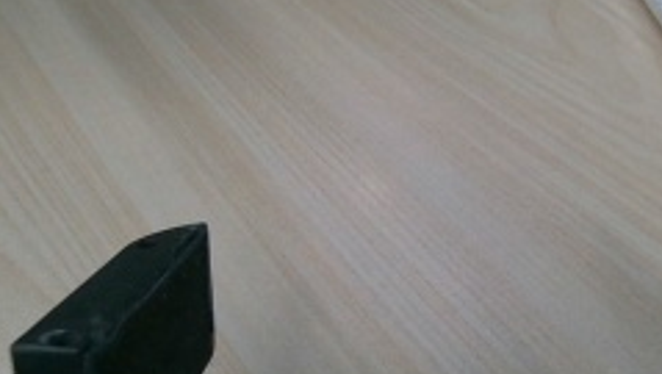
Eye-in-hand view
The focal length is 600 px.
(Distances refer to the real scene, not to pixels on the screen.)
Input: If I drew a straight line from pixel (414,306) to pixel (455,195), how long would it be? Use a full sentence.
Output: Measured point to point, pixel (414,306) and pixel (455,195) are 3.3 cm apart.
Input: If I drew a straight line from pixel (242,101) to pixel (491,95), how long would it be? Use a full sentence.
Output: Measured point to point, pixel (242,101) and pixel (491,95) are 7.2 cm apart.
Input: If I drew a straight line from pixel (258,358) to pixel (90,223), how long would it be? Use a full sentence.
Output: Measured point to point, pixel (258,358) and pixel (90,223) are 5.9 cm apart.
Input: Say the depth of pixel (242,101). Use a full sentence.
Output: Pixel (242,101) appears at a camera distance of 17.8 cm.
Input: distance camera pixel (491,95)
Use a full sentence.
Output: Seen from the camera, pixel (491,95) lies at a depth of 17.0 cm.
